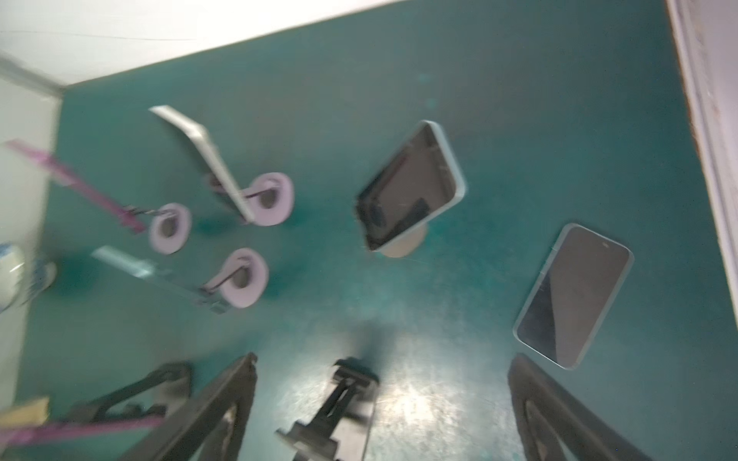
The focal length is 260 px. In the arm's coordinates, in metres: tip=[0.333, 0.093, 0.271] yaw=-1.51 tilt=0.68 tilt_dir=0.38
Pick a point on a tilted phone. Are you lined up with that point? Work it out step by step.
Tilted phone: at (411, 187)
Going straight down, the gripper lands at: (427, 301)
Error right in the image: about -0.005 m
Error up in the image: about 0.113 m
Image right, in the arm's axes = (cos(yaw), sin(yaw)) = (cos(-1.51), sin(-1.51)) = (0.061, -0.998)
Image up, in the arm's axes = (-sin(yaw), cos(yaw)) = (0.998, 0.061)
Move = error right * image right + error up * image up = -0.005 * (0.061, -0.998) + 0.113 * (0.998, 0.061) = (0.112, 0.012) m
Target = tip + move = (0.333, 0.093) + (0.112, 0.012) = (0.445, 0.105) m
Distance to move = sqrt(0.112^2 + 0.012^2) = 0.113 m
Lined up (within 0.02 m)? 0.113 >= 0.02, so no
